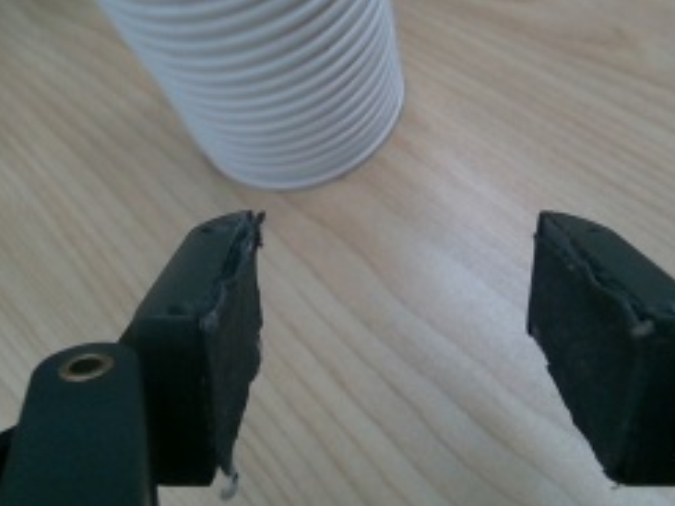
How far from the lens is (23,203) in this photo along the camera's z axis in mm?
212

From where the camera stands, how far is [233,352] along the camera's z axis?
0.09 metres

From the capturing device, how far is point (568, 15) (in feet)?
0.65

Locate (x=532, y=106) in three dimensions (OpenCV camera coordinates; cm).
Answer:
(6.2, -4.6, 18.7)

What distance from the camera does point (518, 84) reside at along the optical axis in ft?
0.63

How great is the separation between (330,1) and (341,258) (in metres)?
0.07

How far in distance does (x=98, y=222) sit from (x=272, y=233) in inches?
2.45

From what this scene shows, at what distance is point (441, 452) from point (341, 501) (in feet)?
0.09

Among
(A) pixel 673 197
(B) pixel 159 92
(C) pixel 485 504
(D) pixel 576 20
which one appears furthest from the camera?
(B) pixel 159 92

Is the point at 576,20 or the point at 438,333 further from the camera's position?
the point at 576,20

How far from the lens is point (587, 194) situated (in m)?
0.17

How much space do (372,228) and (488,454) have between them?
0.07m

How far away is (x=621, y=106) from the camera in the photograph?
0.18 meters

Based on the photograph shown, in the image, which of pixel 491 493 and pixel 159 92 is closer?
pixel 491 493

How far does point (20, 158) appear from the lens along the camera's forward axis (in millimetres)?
221

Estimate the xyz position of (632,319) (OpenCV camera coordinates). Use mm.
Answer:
(35, 8, 72)

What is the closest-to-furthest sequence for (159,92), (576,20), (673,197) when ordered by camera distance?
(673,197) → (576,20) → (159,92)

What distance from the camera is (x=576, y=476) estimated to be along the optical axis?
0.473 ft

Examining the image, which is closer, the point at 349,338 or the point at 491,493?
the point at 491,493

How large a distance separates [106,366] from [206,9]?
84mm

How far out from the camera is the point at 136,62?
9.04 inches

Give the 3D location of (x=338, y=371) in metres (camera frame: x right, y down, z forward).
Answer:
(0.000, 0.032, 0.166)

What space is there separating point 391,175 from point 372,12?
0.05 metres
